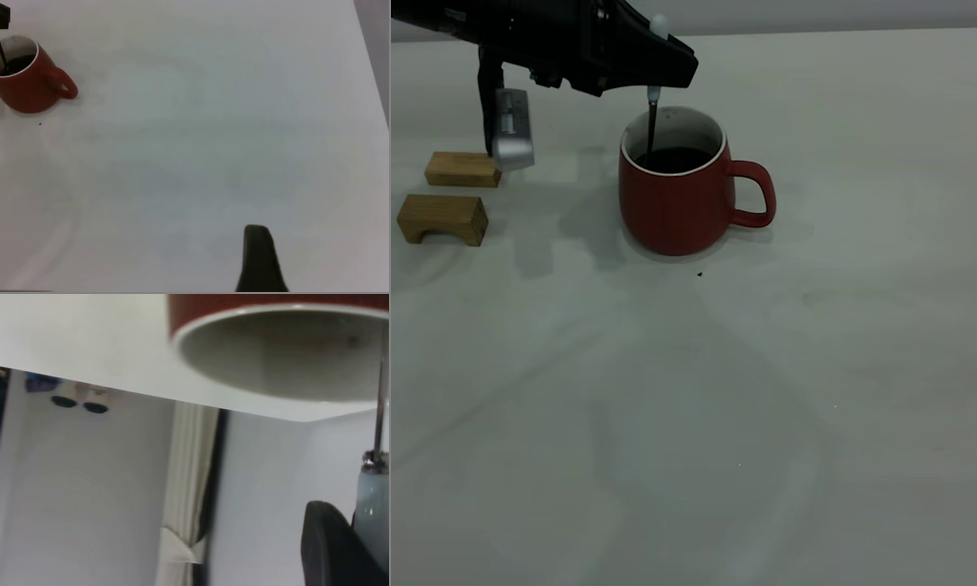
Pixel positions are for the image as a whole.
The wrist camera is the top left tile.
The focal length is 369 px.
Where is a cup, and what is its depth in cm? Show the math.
Position in the image: (26, 91)
Edges: (39, 44), (39, 112)
Size in pixels = 112 - 44 = 68 px
Real size: about 10.4 cm
Depth = focal length * real size / size in pixels = 369 * 10.4 / 68 = 56.4 cm
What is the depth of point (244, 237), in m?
0.471
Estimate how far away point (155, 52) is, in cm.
63.4
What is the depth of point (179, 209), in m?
0.494
